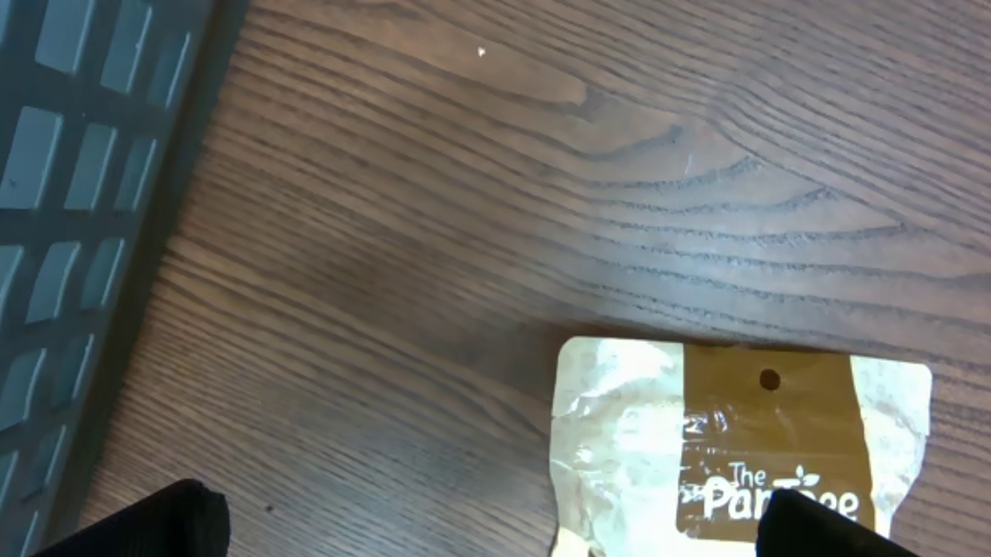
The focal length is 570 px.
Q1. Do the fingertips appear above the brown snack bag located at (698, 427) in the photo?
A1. no

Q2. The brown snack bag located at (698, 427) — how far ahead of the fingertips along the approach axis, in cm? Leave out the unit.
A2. 8.4

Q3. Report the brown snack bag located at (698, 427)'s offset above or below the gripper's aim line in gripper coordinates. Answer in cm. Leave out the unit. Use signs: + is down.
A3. 4.6

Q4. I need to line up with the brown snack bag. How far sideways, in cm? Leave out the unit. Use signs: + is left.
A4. -7.3

